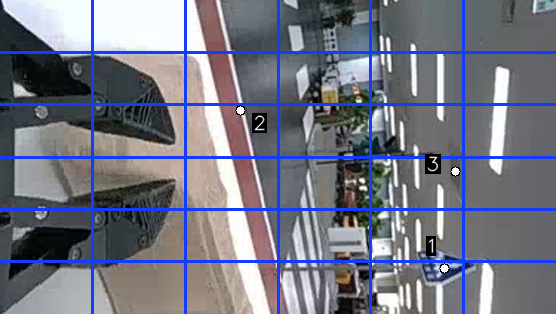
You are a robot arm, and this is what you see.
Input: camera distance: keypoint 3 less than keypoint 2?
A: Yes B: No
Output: B
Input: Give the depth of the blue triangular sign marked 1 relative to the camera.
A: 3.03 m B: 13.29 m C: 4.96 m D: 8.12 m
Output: A
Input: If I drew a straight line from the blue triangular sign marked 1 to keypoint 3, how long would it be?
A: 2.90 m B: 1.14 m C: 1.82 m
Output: A
